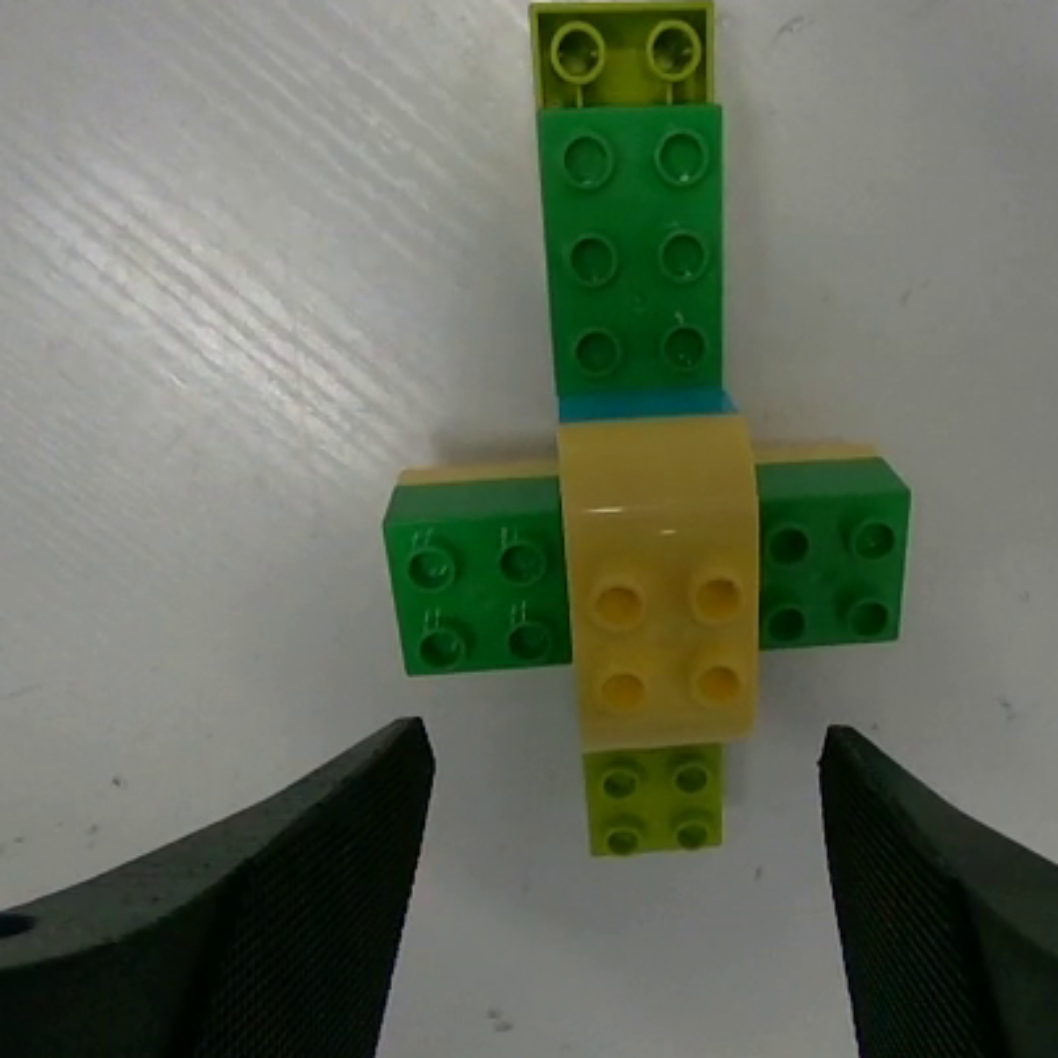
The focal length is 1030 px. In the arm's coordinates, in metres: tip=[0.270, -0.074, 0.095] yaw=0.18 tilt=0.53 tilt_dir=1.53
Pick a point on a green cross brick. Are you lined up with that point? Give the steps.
Green cross brick: pixel (468, 573)
Spot straight below the gripper: (606, 656)
Gap right in the picture: about -0.024 m
Gap up in the picture: about 0.010 m
Picture right, in the arm's axes = (cos(yaw), sin(yaw)) = (cos(0.18), sin(0.18)) = (0.984, 0.179)
Picture up, in the arm's axes = (-sin(yaw), cos(yaw)) = (-0.179, 0.984)
Move = gap right * picture right + gap up * picture up = -0.024 * (0.984, 0.179) + 0.010 * (-0.179, 0.984) = (-0.025, 0.006) m
Target = tip + move = (0.270, -0.074) + (-0.025, 0.006) = (0.245, -0.068) m
Length of the move = sqrt((-0.025)^2 + 0.006^2) = 0.026 m
Lined up (within 0.02 m)? 0.026 >= 0.02, so no
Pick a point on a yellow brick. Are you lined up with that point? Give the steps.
Yellow brick: pixel (660, 599)
Spot straight below the gripper: (606, 656)
Gap right in the picture: about 0.009 m
Gap up in the picture: about 0.011 m
Picture right, in the arm's axes = (cos(yaw), sin(yaw)) = (cos(0.18), sin(0.18)) = (0.984, 0.179)
Picture up, in the arm's axes = (-sin(yaw), cos(yaw)) = (-0.179, 0.984)
Move = gap right * picture right + gap up * picture up = 0.009 * (0.984, 0.179) + 0.011 * (-0.179, 0.984) = (0.007, 0.012) m
Target = tip + move = (0.270, -0.074) + (0.007, 0.012) = (0.277, -0.062) m
Length of the move = sqrt(0.007^2 + 0.012^2) = 0.014 m
Lined up (within 0.02 m)? 0.014 < 0.02, so yes
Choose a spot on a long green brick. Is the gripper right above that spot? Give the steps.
Long green brick: pixel (634, 245)
Spot straight below the gripper: (606, 656)
Gap right in the picture: about 0.008 m
Gap up in the picture: about 0.067 m
Picture right, in the arm's axes = (cos(yaw), sin(yaw)) = (cos(0.18), sin(0.18)) = (0.984, 0.179)
Picture up, in the arm's axes = (-sin(yaw), cos(yaw)) = (-0.179, 0.984)
Move = gap right * picture right + gap up * picture up = 0.008 * (0.984, 0.179) + 0.067 * (-0.179, 0.984) = (-0.004, 0.067) m
Target = tip + move = (0.270, -0.074) + (-0.004, 0.067) = (0.266, -0.007) m
Length of the move = sqrt((-0.004)^2 + 0.067^2) = 0.067 m
Lined up (within 0.02 m)? 0.067 >= 0.02, so no
